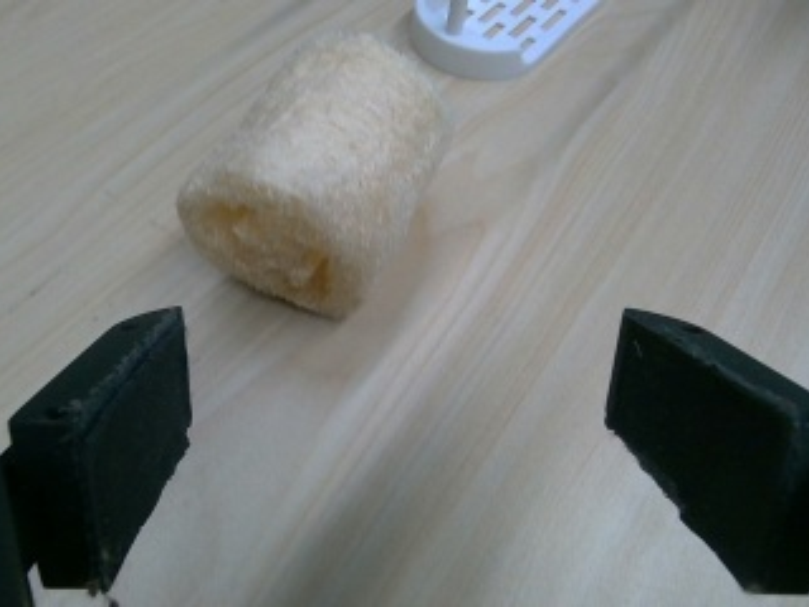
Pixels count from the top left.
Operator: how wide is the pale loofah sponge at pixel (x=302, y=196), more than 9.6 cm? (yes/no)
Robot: No
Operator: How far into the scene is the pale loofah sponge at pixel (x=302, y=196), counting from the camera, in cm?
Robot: Looks like 13.9 cm.
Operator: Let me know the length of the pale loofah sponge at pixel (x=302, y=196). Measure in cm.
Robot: I'd say 8.6 cm.
